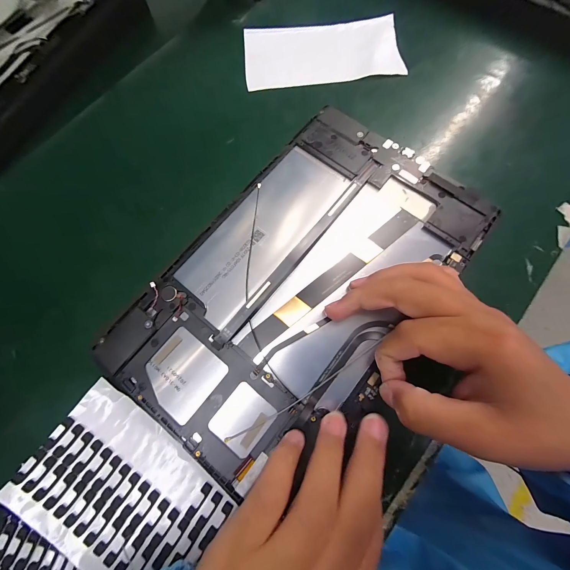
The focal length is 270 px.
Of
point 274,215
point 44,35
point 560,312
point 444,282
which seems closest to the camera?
point 444,282

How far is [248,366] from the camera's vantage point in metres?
0.161

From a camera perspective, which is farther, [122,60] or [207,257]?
[122,60]

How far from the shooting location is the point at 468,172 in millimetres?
233

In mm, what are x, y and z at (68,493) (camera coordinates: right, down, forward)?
(-129, 124, 159)

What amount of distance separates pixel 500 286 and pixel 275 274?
6.52 inches

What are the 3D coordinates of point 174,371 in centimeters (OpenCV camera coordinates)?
(-6.8, 5.3, 16.2)

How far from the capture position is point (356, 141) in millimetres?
195

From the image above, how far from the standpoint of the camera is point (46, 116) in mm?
245

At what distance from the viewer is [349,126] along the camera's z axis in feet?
0.648

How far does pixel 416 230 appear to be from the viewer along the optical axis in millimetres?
177

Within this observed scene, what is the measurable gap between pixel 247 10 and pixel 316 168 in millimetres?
214

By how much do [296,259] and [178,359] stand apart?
0.315 ft

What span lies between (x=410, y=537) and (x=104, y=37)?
1.683 feet

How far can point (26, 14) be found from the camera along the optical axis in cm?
26.0

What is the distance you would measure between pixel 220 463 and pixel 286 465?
0.164ft

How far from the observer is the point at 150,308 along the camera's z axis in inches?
6.67

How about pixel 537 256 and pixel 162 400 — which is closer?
pixel 162 400

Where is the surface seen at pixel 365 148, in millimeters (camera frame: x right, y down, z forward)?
(58, -99, 193)

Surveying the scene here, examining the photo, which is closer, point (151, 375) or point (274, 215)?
point (151, 375)

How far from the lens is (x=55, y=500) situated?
158 millimetres

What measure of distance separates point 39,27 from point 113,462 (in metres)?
0.384

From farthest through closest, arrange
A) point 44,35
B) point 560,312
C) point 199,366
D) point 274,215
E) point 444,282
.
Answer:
point 560,312
point 44,35
point 274,215
point 199,366
point 444,282
